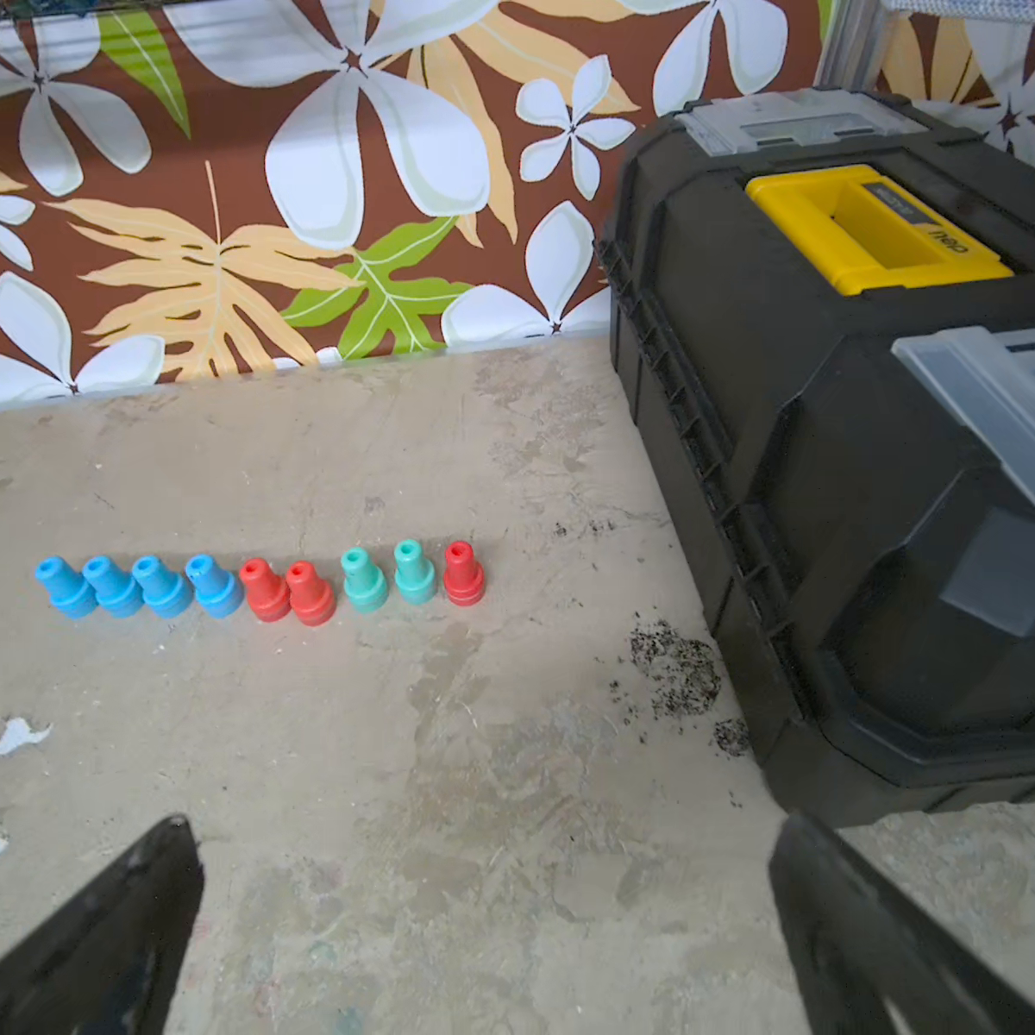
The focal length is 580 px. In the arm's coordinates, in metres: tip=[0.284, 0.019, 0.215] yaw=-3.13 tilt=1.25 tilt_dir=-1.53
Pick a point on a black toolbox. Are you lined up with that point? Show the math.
Black toolbox: pixel (856, 519)
Where the gripper would land if it went straight down: (532, 1022)
Offset right in the picture ≈ 0.114 m
Offset up in the picture ≈ 0.100 m
Picture right, in the arm's axes = (cos(yaw), sin(yaw)) = (cos(-3.13), sin(-3.13)) = (-1.000, -0.012)
Picture up, in the arm's axes = (-sin(yaw), cos(yaw)) = (0.012, -1.000)
Move = offset right × picture right + offset up × picture up = 0.114 × (-1.000, -0.012) + 0.100 × (0.012, -1.000) = (-0.113, -0.101) m
New position = tip + move = (0.284, 0.019) + (-0.113, -0.101) = (0.171, -0.082) m
Length of the move = √((-0.113)² + (-0.101)²) = 0.152 m
Lined up (within 0.02 m)? 0.152 ≥ 0.02, so no
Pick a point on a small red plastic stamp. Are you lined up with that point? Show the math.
Small red plastic stamp: pixel (465, 576)
Where the gripper would land if it went straight down: (532, 1022)
Offset right in the picture ≈ -0.030 m
Offset up in the picture ≈ 0.197 m
Picture right, in the arm's axes = (cos(yaw), sin(yaw)) = (cos(-3.13), sin(-3.13)) = (-1.000, -0.012)
Picture up, in the arm's axes = (-sin(yaw), cos(yaw)) = (0.012, -1.000)
Move = offset right × picture right + offset up × picture up = -0.030 × (-1.000, -0.012) + 0.197 × (0.012, -1.000) = (0.032, -0.197) m
New position = tip + move = (0.284, 0.019) + (0.032, -0.197) = (0.316, -0.178) m
Length of the move = √(0.032² + (-0.197)²) = 0.200 m
Lined up (within 0.02 m)? 0.200 ≥ 0.02, so no
